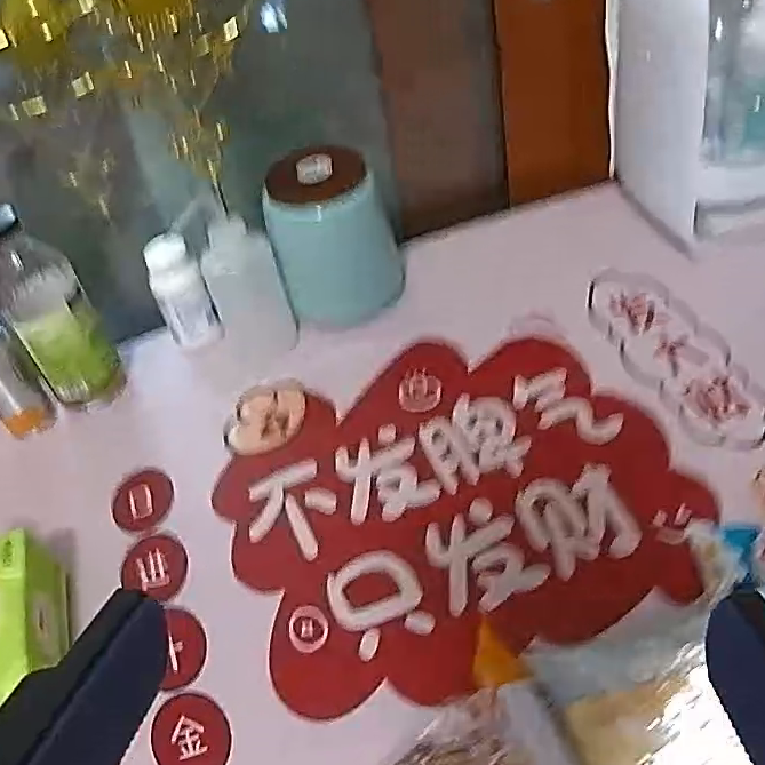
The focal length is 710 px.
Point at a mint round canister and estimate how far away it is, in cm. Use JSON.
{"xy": [321, 206], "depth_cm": 54.3}
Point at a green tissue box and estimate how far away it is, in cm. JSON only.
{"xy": [17, 613], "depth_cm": 38.6}
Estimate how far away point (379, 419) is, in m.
0.551
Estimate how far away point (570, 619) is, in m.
0.420
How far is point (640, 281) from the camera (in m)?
0.626
